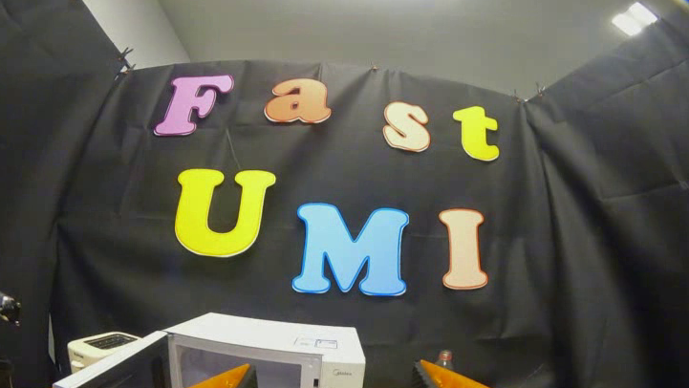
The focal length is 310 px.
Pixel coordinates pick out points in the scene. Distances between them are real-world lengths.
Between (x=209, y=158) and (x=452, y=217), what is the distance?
0.82 m

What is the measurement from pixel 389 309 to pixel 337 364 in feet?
1.34

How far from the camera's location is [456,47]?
6.843 ft

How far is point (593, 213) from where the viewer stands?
78.2 cm

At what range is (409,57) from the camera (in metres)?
2.29

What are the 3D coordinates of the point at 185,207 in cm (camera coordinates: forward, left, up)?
(85.9, 48.8, -3.4)

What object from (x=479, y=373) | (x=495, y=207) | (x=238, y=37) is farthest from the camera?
(x=238, y=37)

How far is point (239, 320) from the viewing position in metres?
0.68

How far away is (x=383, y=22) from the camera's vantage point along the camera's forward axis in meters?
1.99

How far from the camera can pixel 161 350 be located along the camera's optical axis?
1.396 ft

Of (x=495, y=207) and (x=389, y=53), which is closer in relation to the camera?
(x=495, y=207)

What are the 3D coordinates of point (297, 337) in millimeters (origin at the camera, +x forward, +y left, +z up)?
(577, 99, -343)

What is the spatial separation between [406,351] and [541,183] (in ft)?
2.77

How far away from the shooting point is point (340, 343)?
0.55 meters

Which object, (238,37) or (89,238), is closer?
(89,238)

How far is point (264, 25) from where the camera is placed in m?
2.06

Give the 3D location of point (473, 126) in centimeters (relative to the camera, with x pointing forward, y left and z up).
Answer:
(110.3, -49.8, 31.2)

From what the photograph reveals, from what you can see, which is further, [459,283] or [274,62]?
[274,62]

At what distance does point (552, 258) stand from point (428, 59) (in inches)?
80.98

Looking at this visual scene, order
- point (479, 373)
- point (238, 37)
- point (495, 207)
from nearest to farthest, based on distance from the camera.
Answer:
point (479, 373)
point (495, 207)
point (238, 37)

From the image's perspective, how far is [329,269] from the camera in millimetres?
852

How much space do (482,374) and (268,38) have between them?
277.2 centimetres

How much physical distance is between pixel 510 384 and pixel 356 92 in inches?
51.18
